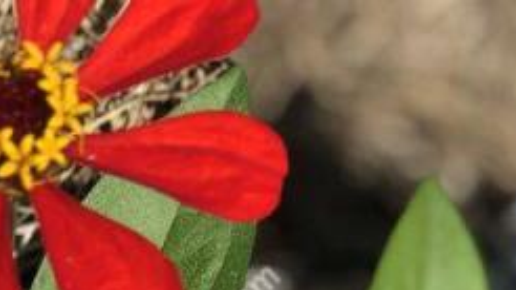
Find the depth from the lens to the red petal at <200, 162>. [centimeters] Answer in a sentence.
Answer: The distance from the camera to the red petal at <200, 162> is 26.0 cm.
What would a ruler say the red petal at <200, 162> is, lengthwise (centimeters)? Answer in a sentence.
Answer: The real-world length of the red petal at <200, 162> comes to approximately 2.3 cm.
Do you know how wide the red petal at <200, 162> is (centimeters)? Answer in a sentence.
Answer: A grasp on the red petal at <200, 162> requires a jaw opening of about 1.0 cm.
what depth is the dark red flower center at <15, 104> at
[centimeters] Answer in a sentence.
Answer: The distance between the lens and the dark red flower center at <15, 104> is 27.0 cm.
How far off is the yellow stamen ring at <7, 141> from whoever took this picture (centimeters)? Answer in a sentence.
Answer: The yellow stamen ring at <7, 141> sits 26.7 cm from the camera.
